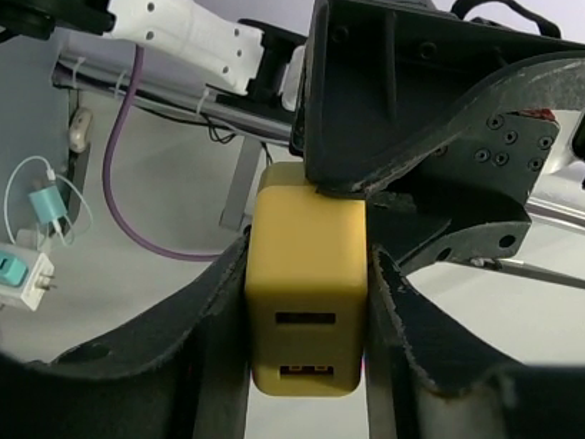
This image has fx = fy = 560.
Estimate the distance between the camera and the surface at (259, 156). -> about 794 mm
Can you tell if the surface at (475, 243) is closer to the camera than the surface at (253, 190)? True or false? -> true
What's the as-the-crow-flies distance from the surface at (449, 163) to the surface at (193, 132)? -> about 737 mm
